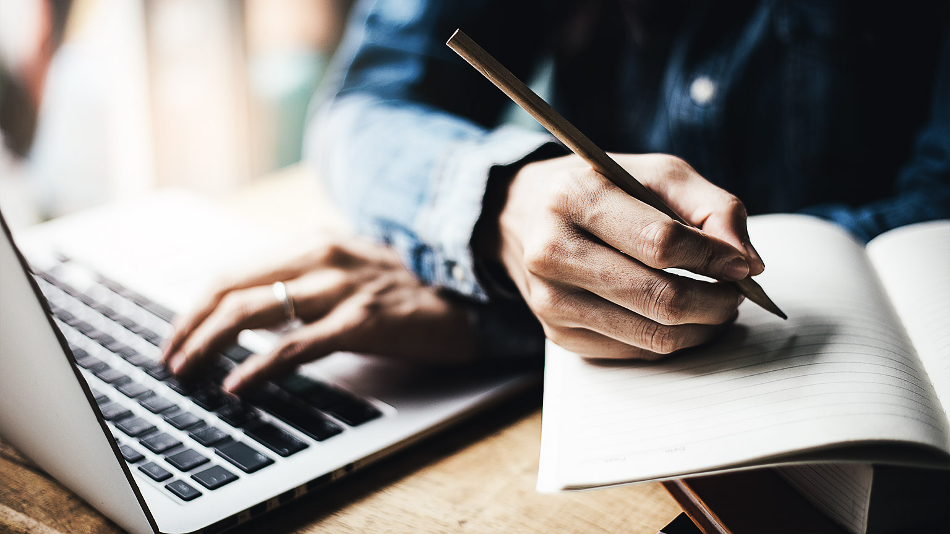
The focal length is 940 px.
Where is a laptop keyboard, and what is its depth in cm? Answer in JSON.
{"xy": [180, 408], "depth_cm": 46.2}
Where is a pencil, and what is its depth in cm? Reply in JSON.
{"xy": [579, 143], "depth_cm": 38.5}
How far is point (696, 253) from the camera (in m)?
0.380
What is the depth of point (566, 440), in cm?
38.3
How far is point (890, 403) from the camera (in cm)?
35.8
